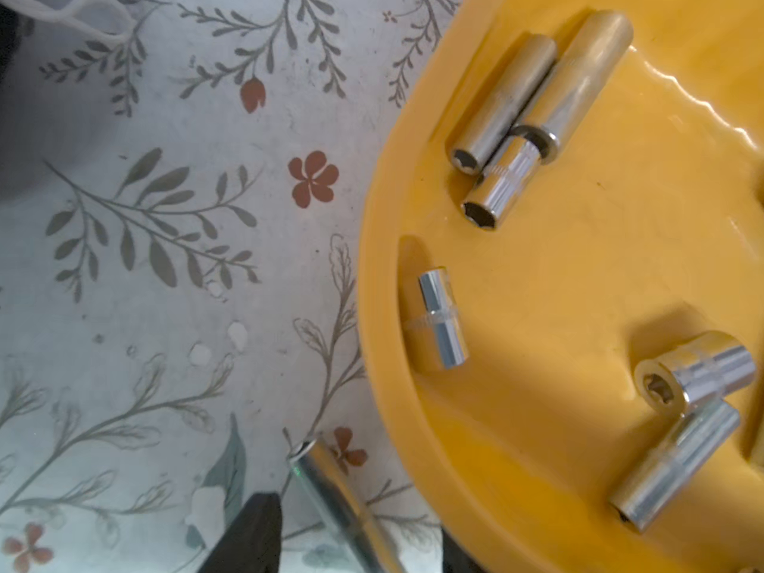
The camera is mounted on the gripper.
Query: pointing at the screws seen at (697, 366): required horizontal and vertical move
No need to be exact.
Result: right: 10 centimeters and up: 1 centimeter
Query: Which way, up or down in its own camera frame, should the end effector shift to point directly at the storage box seen at (691, 55)?
Result: up
Query: What is the remaining forward travel for the fingers to reach the storage box seen at (691, 55)? No need to be exact.
Result: approx. 8 centimeters
Query: gripper has to go left to reach the storage box seen at (691, 55)? True or false?
Result: false
